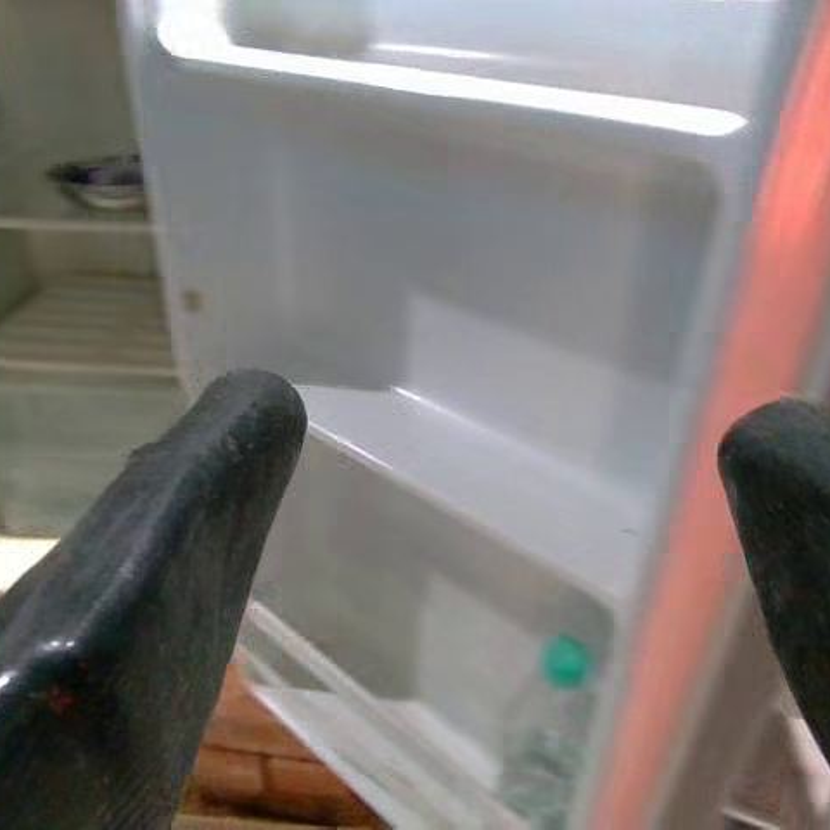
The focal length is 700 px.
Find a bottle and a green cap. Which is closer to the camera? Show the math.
Bottle: at (549, 716), depth: about 48.3 cm
Green cap: at (564, 661), depth: about 43.8 cm
Depths: 43.8 < 48.3
Answer: green cap
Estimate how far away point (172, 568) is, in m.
0.063
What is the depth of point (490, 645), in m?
0.507
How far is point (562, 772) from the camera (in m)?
0.479
